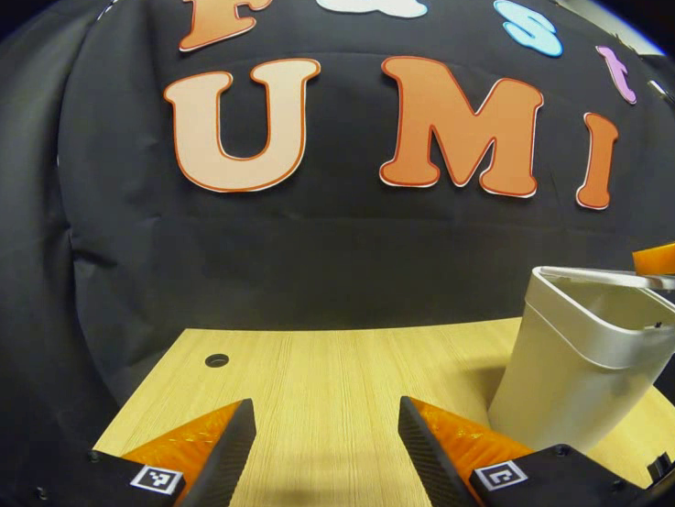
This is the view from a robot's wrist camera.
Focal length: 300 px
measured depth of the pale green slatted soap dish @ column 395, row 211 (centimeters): No pale green slatted soap dish visible
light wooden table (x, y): column 322, row 373
